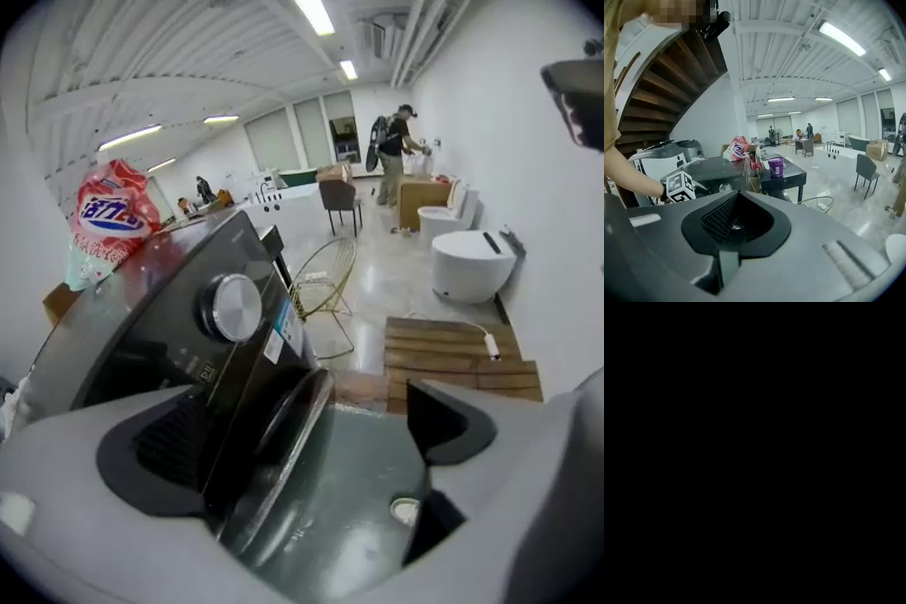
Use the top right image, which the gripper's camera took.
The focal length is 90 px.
- How far is the black table located at [789, 177] from where the picture was taken (mm)?
= 893
- What distance separates the purple bucket located at [777, 167] from the camera (mm)?
= 908
- If I'm looking through this camera, how far away is point [687, 123] (mm)?
= 1523
- If I'm looking through this camera, how far away is point [705, 183] (mm)?
= 405
- Nearer to camera: point [727, 137], or point [742, 148]?
= point [742, 148]
- I need to know which is nearer the camera, point [725, 86] or point [774, 183].
= point [774, 183]
